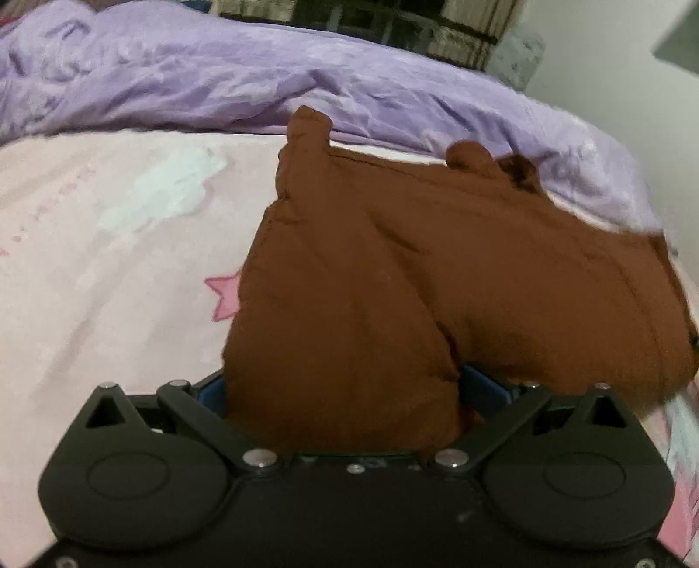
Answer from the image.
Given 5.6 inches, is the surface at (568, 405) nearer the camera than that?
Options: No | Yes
Yes
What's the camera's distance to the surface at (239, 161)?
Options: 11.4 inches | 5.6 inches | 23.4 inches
11.4 inches
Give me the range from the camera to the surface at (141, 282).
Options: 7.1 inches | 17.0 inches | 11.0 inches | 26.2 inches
7.1 inches
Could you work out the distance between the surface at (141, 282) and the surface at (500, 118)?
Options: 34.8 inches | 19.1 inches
19.1 inches
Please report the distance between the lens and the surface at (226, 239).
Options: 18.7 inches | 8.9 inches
8.9 inches
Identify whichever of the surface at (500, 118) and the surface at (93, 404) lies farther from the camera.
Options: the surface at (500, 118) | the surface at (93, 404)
the surface at (500, 118)
